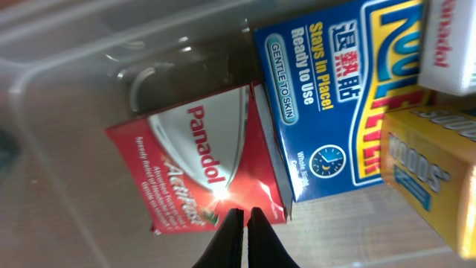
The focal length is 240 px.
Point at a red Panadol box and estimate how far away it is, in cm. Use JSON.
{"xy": [198, 150], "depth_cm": 11.5}
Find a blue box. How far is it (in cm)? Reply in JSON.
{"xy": [339, 53], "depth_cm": 11.3}
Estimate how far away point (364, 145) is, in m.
0.13
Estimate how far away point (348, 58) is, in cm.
11.4
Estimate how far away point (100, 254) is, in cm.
20.4
